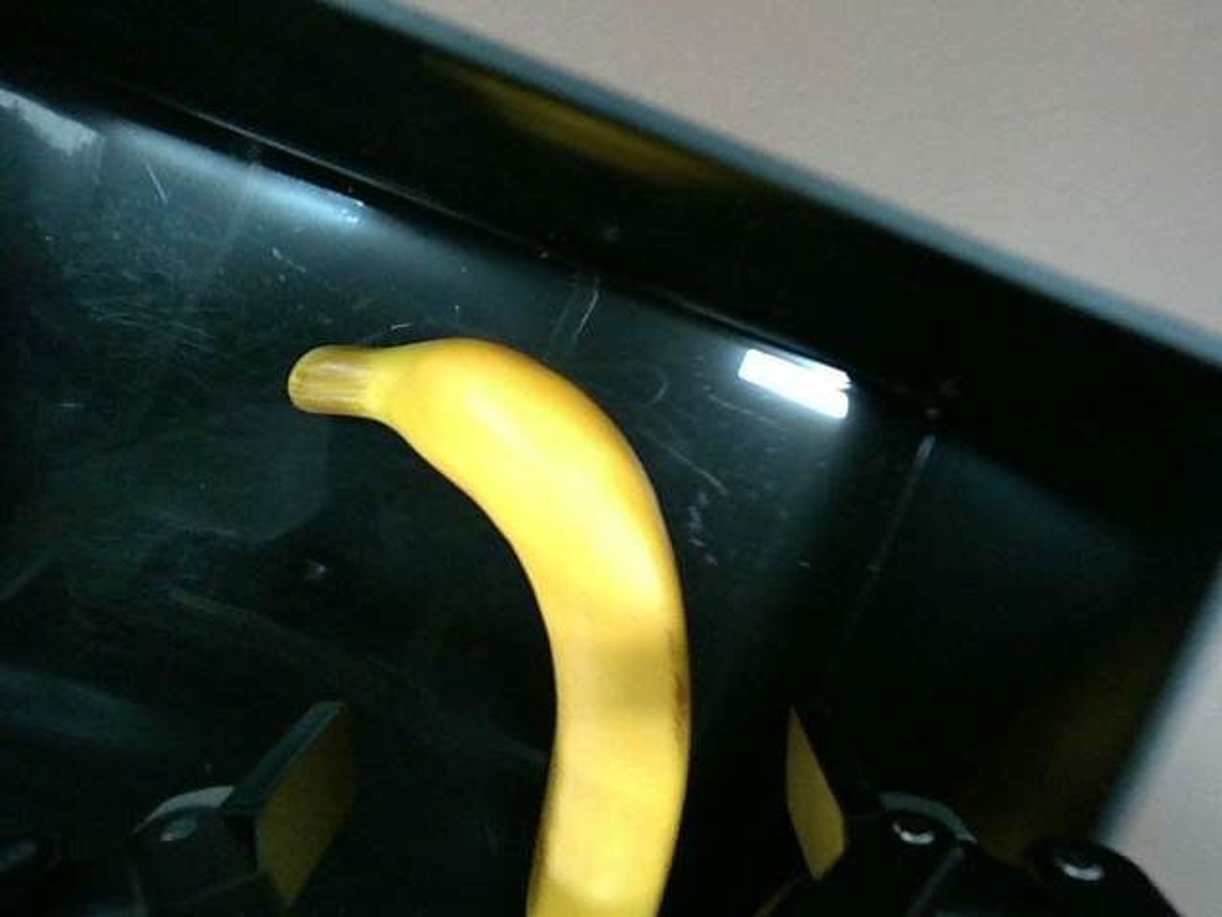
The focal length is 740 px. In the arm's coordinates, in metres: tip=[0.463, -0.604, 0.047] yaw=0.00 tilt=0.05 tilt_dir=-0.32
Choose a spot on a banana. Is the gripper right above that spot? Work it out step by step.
Banana: pixel (583, 612)
Going straight down, the gripper lands at: (571, 730)
Error right in the image: about 0.004 m
Error up in the image: about 0.029 m
Image right, in the arm's axes = (cos(yaw), sin(yaw)) = (cos(0.00), sin(0.00)) = (1.000, 0.000)
Image up, in the arm's axes = (-sin(yaw), cos(yaw)) = (0.000, 1.000)
Move = error right * image right + error up * image up = 0.004 * (1.000, 0.000) + 0.029 * (0.000, 1.000) = (0.004, 0.029) m
New position = tip + move = (0.463, -0.604) + (0.004, 0.029) = (0.467, -0.575) m
Length of the move = sqrt(0.004^2 + 0.029^2) = 0.029 m
Lined up (within 0.02 m)? 0.029 >= 0.02, so no
